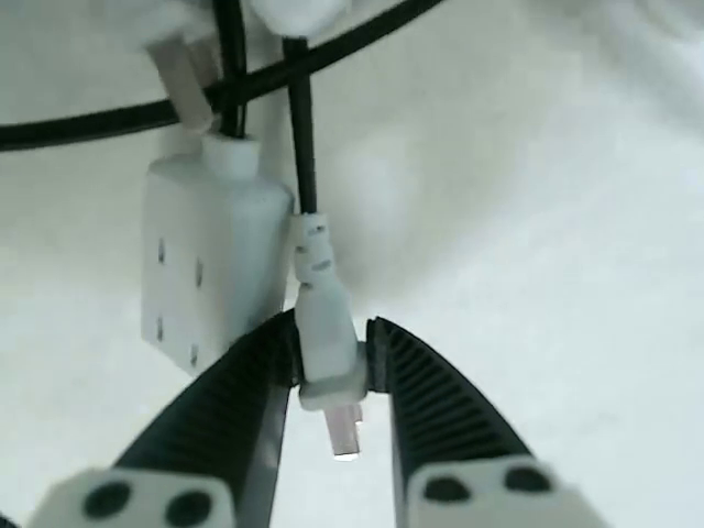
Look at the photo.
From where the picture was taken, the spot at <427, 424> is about ninety-three millimetres away.
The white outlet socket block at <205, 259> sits one hundred twelve millimetres from the camera.
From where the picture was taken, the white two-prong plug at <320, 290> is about one hundred thirteen millimetres away.
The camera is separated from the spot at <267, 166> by one hundred twenty-three millimetres.
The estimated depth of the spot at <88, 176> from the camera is one hundred twenty-eight millimetres.
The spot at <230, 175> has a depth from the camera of one hundred nine millimetres.
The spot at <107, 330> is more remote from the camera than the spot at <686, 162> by forty-two millimetres.
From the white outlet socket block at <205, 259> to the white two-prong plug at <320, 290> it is twenty-seven millimetres.
